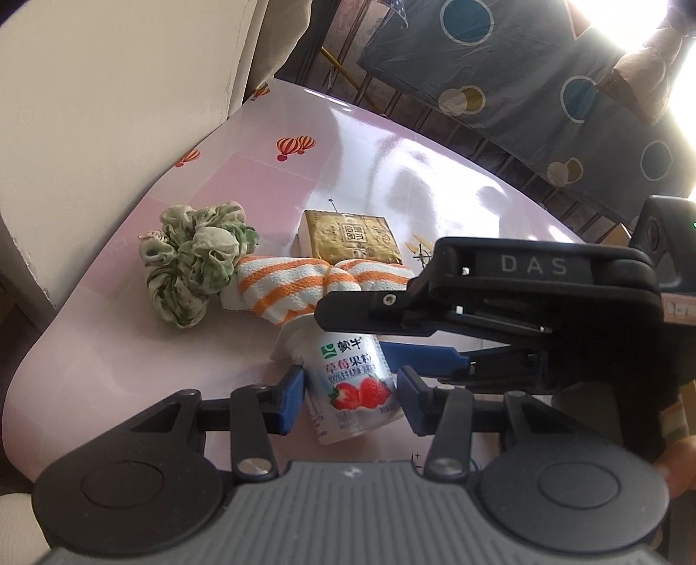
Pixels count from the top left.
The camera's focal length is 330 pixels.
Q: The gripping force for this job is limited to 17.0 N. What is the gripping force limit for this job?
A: 17.0 N
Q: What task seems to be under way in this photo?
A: A hand-held gripper seems to be picking up or placing a small white cup on a table.
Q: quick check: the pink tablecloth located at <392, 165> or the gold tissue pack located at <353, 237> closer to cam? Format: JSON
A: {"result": "gold tissue pack"}
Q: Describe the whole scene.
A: A black gripper with blue parts reaches over a pale pink and white table toward a white cup with strawberries printed on it. Behind the cup are an orange-and-white striped cloth, a green-patterned scrunched fabric item and a gold packet. A cream panel stands at the left, and a grey-blue fabric with circles hangs in the background.
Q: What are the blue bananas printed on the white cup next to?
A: There are no blue bananas; the cup shows red strawberries.
